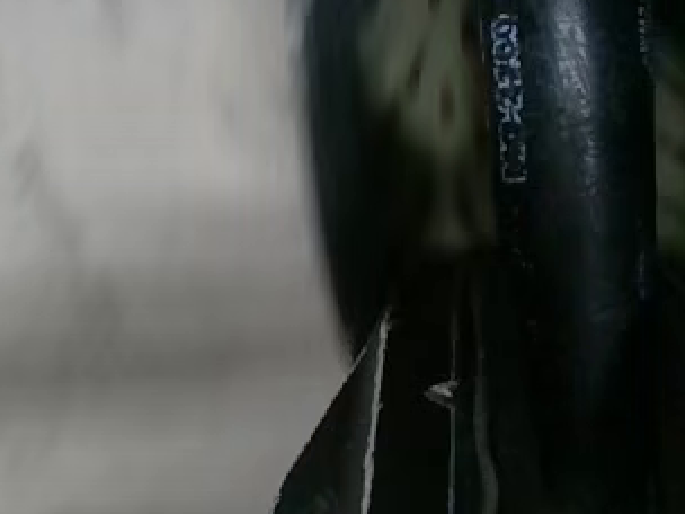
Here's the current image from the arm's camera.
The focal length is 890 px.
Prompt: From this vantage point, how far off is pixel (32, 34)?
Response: It's 11.6 cm away.

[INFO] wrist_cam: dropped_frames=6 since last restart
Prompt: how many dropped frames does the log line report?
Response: The log reports 6 dropped frames since the last restart.

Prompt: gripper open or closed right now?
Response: Can't tell from this view

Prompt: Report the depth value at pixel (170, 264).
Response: Somewhere near 12.5 cm.

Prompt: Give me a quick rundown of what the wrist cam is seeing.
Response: Dim, blurry close-up. A plain pale grey area fills the left side, and dark parts fill the right, including a shiny black cylinder with worn light lettering and a dark angular piece with a pale edge at the bottom. A blurry greenish patch shows between the dark shapes near the top.

